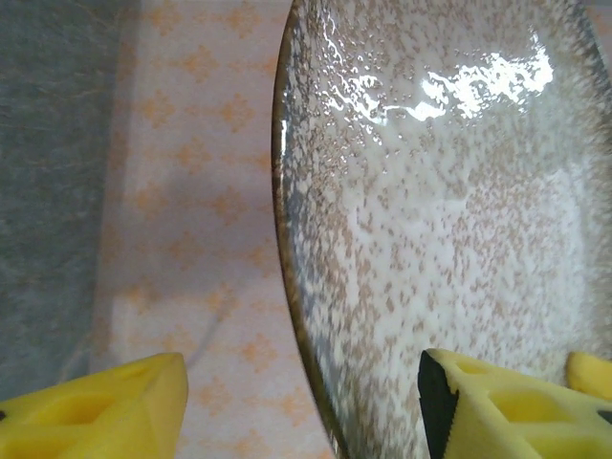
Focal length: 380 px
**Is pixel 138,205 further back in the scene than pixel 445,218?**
Yes.

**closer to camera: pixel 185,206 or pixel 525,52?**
Pixel 525,52.

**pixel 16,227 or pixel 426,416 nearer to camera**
Pixel 426,416.

